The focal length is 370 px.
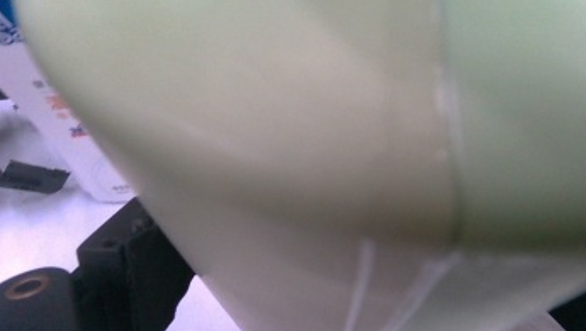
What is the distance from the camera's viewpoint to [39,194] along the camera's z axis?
1.045 feet

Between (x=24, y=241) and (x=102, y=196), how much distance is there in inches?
2.50

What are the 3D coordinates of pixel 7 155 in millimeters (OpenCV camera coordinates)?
(-251, -9, 343)

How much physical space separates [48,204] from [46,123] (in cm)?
8.7

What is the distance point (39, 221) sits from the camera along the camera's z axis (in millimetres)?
303

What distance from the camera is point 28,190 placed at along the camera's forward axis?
11.76 inches

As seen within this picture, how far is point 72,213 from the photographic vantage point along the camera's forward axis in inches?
12.07

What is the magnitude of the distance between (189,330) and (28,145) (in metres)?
0.237

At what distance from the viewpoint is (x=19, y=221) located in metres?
0.303

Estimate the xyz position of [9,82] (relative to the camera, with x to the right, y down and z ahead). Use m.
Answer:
(-0.170, -0.050, 0.233)

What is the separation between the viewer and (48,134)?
26.7cm

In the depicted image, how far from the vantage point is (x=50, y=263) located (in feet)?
0.924

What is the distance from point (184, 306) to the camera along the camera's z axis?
0.851ft

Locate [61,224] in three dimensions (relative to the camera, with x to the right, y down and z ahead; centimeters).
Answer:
(-18.0, 4.7, 30.1)

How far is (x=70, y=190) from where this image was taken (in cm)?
31.9
